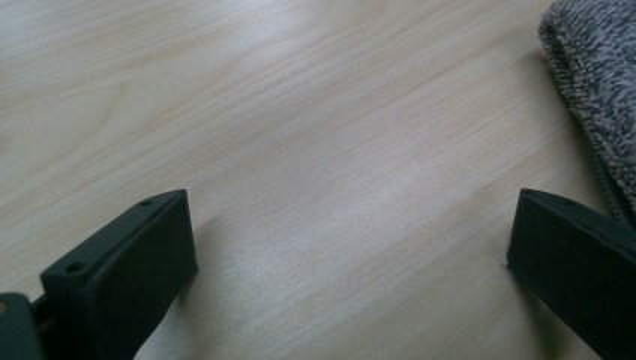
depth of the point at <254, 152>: 116 mm
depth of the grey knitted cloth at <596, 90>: 106 mm
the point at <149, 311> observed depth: 68 mm
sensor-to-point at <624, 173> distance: 98 mm
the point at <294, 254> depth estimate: 101 mm
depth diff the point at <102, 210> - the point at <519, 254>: 22 mm
